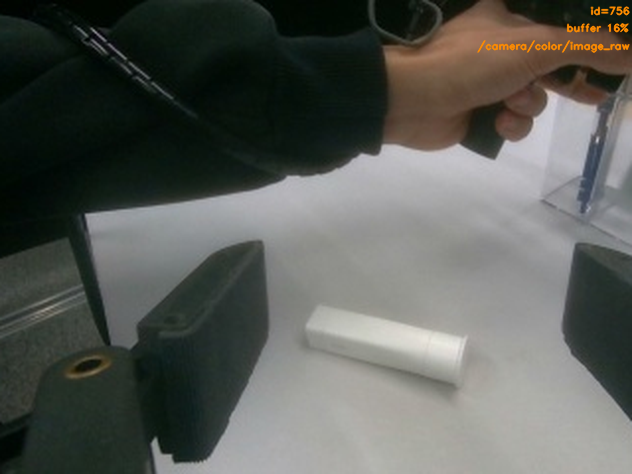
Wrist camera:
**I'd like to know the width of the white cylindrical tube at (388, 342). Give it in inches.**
1

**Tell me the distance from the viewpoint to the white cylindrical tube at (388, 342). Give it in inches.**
9

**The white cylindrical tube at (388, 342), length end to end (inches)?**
3

